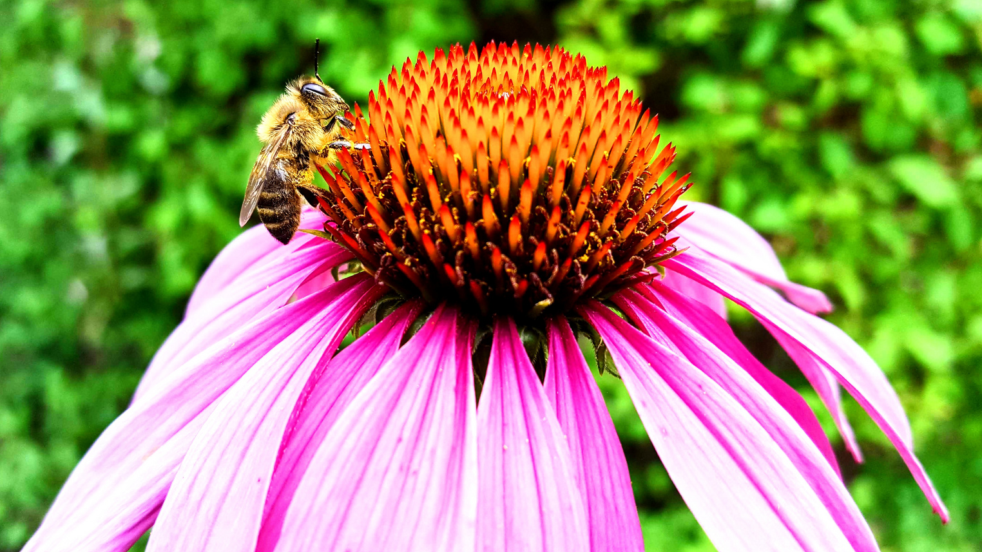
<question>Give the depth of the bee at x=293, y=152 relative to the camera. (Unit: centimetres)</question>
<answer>7.6 cm</answer>
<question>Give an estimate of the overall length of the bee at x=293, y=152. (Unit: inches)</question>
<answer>0.7 in</answer>
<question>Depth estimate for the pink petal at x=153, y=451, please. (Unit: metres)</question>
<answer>0.059 m</answer>
